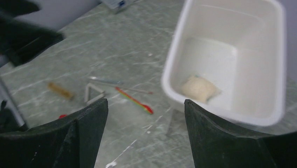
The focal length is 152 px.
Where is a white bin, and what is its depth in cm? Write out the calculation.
Position in the image: (168, 75)
Opposite edges: (164, 66), (286, 66)
Size in the image = 286 - 164 = 122 px
Actual size ≈ 24.8 cm
Depth = focal length * actual size / size in the image = 152 * 24.8 / 122 = 30.9 cm
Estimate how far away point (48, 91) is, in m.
0.493
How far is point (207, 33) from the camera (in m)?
0.526
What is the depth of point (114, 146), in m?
0.429
